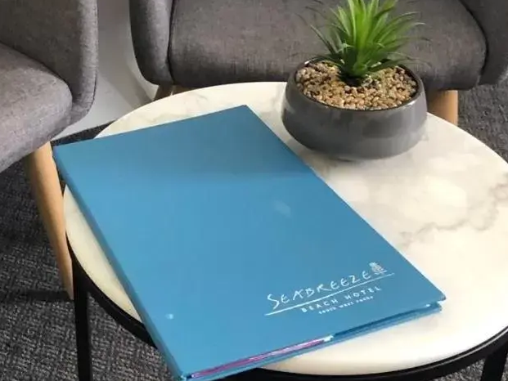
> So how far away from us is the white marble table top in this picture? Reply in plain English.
1.35 metres, roughly.
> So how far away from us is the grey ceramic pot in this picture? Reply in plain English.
1.36 metres, roughly.
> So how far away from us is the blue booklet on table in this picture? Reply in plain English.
1.31 metres, roughly.
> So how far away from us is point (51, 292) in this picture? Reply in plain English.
1.91 metres, roughly.
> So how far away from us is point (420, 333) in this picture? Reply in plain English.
1.22 metres, roughly.
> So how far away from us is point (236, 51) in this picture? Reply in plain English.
1.76 metres, roughly.
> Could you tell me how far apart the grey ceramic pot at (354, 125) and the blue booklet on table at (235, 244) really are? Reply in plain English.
roughly 0.17 metres
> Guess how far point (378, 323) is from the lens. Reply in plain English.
Around 1.22 metres.
